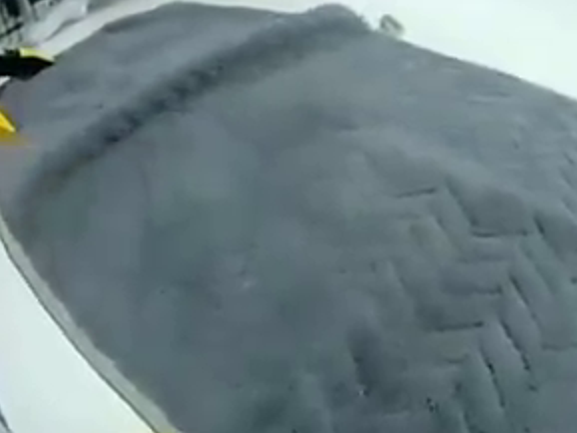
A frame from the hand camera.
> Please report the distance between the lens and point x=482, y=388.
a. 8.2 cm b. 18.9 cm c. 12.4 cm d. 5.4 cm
c
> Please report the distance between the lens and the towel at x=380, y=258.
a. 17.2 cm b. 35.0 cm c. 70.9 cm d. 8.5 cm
a
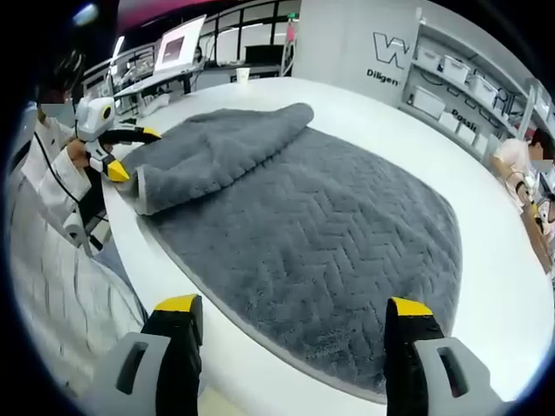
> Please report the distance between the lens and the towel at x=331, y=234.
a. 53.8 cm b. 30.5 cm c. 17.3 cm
c
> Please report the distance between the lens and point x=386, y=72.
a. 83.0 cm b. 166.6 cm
b
